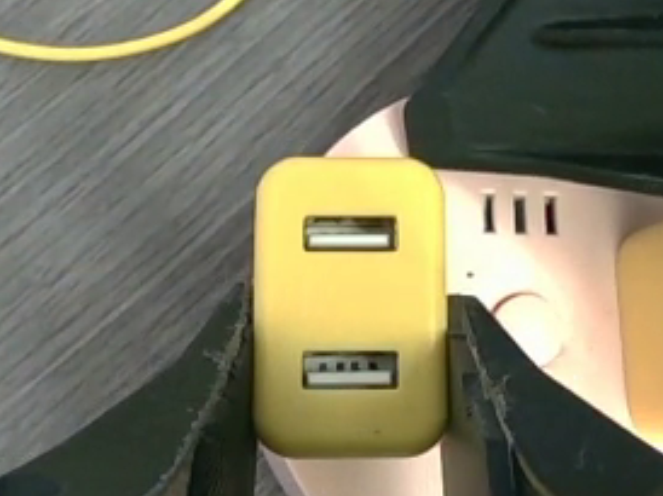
I want to know how far pixel (206,88) is from the camera. (in cm) Tell me briefly. Answer: The distance from the camera to pixel (206,88) is 20.8 centimetres.
Does pixel (366,414) fall at a range of less than 5.3 centimetres from the camera? Reply YES or NO. Answer: NO.
Which sits further from the lens, pixel (332,95) or pixel (262,332)? Use a full sentence. Answer: Of pixel (262,332) and pixel (332,95), the one sitting further away is pixel (332,95).
From the camera, how far is pixel (378,262) (cm)? Use a full sentence. Answer: As far as I can tell, pixel (378,262) is 12.5 centimetres from the camera.
What depth would a depth sensor at the camera report for pixel (228,221) (cm)? Use a full sentence. Answer: Seen from the camera, pixel (228,221) lies at a depth of 20.7 centimetres.
